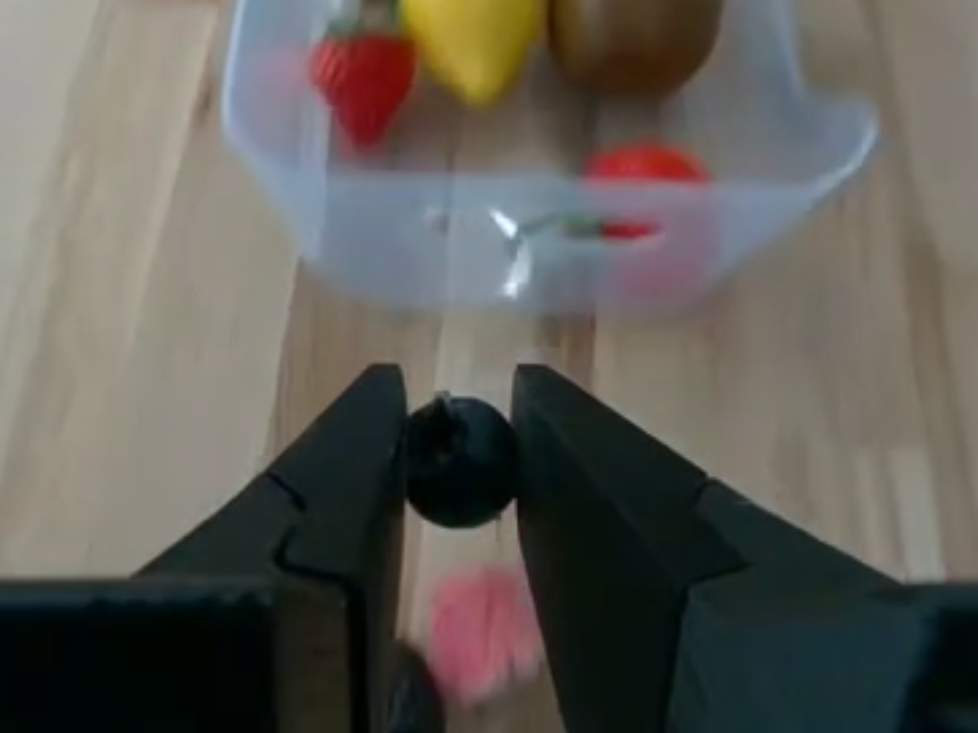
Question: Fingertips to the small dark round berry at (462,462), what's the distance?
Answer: 13 mm

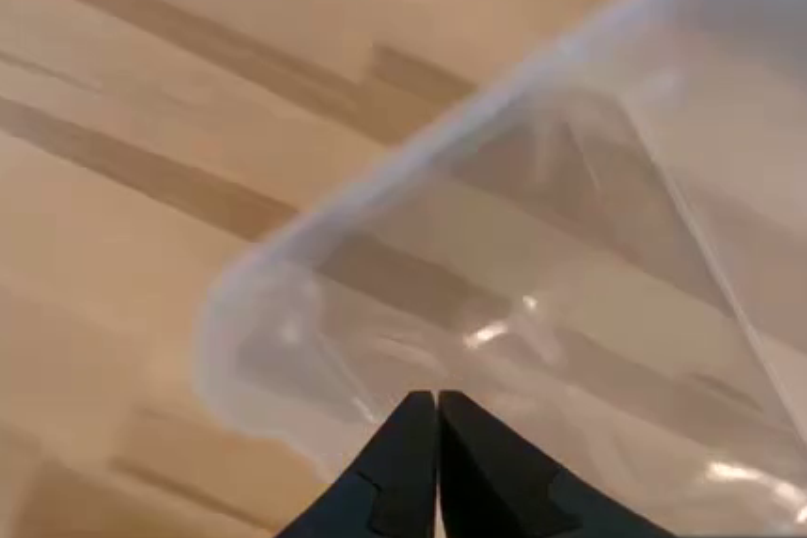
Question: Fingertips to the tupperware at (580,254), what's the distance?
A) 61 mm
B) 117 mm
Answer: B

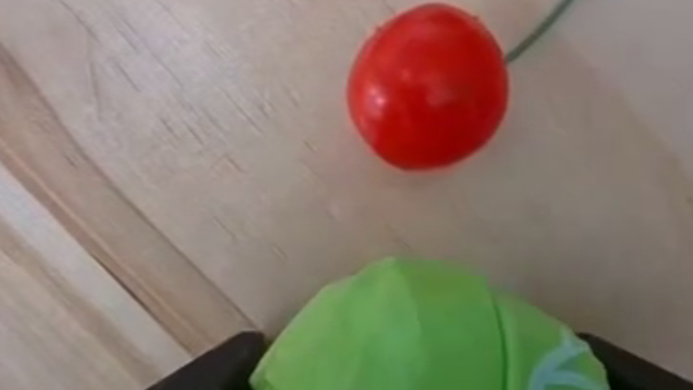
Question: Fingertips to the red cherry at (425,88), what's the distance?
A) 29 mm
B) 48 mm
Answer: B

